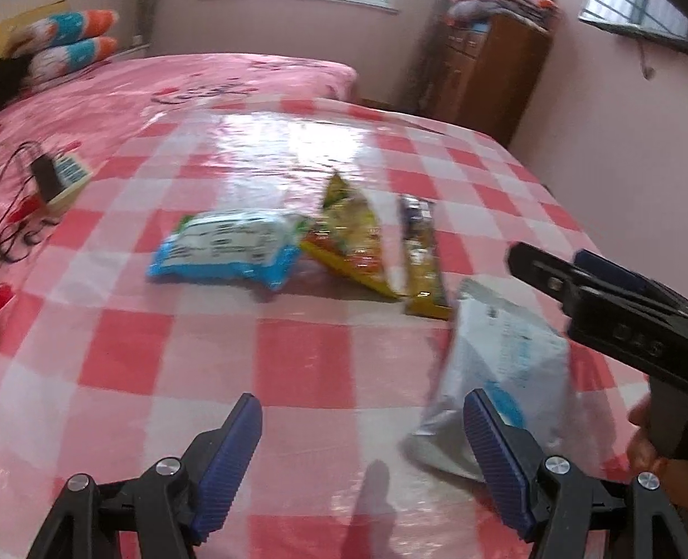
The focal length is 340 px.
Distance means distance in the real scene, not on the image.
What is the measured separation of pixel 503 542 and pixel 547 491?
11.0 cm

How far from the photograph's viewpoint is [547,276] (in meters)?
0.138

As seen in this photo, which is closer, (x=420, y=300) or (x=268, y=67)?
(x=420, y=300)

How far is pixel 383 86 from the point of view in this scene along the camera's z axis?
2323mm

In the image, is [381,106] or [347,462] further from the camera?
[381,106]

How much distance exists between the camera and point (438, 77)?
1889mm

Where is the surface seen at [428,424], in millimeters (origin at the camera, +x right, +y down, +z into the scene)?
(42, 72, 155)

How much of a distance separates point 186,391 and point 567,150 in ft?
4.283

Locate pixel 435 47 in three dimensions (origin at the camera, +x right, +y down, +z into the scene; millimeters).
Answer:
(631, -1713, 2012)

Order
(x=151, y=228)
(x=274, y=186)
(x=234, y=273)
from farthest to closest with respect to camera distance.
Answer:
1. (x=274, y=186)
2. (x=151, y=228)
3. (x=234, y=273)

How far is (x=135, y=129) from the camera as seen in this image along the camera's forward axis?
2.006ft

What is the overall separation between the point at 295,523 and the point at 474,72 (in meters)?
1.650

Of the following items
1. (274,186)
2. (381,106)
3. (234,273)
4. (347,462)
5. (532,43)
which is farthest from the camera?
(381,106)

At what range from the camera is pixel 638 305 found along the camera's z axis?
0.092 m

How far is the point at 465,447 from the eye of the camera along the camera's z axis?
0.474 feet

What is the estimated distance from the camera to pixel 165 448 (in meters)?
0.136

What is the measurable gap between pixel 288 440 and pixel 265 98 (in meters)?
0.513

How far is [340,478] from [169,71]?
1.539m

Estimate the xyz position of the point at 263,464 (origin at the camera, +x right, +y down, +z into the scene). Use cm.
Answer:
(-3.9, 8.7, 14.2)

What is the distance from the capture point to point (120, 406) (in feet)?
0.477

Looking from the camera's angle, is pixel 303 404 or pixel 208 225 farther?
pixel 208 225

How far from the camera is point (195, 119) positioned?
0.424m

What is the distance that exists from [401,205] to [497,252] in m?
0.101
